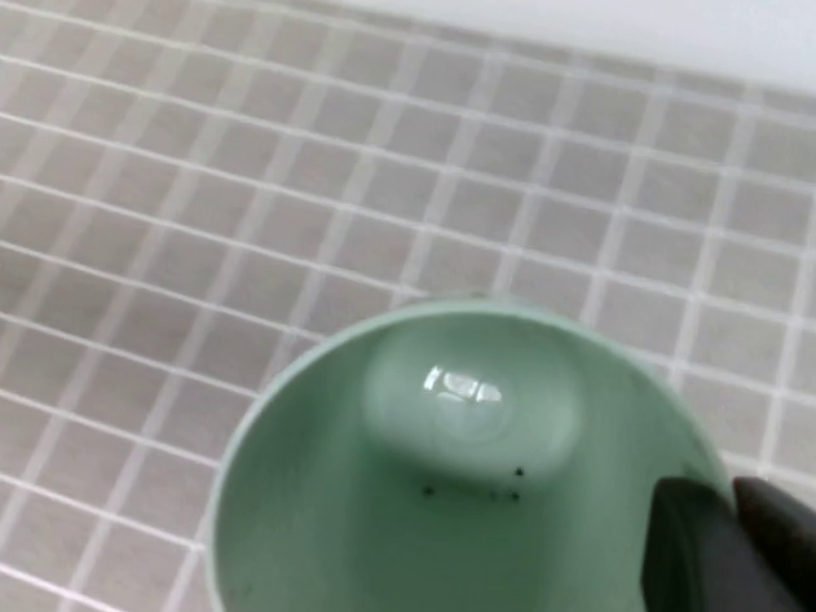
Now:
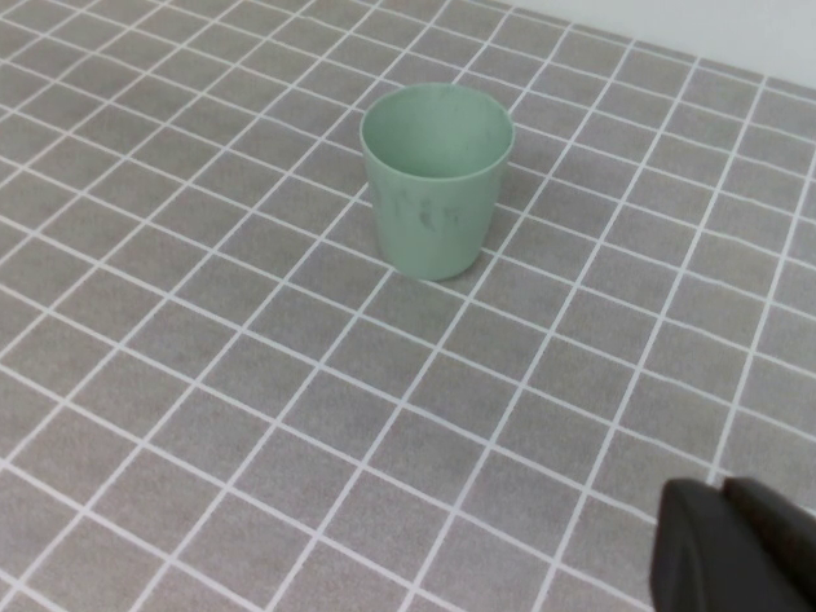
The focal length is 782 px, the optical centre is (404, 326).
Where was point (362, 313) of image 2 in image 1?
hidden
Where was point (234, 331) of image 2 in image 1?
out of view
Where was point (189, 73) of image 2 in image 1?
[36, 230]
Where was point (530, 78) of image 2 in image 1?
[447, 145]
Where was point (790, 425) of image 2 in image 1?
out of view
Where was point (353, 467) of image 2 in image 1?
out of view
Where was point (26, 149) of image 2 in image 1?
out of view
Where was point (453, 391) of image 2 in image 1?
out of view
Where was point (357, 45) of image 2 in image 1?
[230, 135]
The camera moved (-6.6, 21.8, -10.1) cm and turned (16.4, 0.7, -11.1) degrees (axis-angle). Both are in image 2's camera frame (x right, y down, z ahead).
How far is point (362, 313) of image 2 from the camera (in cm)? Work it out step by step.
Match in image 1: hidden, so can't triangulate
Depth ≈ 43.8 cm
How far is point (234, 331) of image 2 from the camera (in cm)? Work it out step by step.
Match in image 1: out of view, so can't triangulate
Depth ≈ 42.6 cm
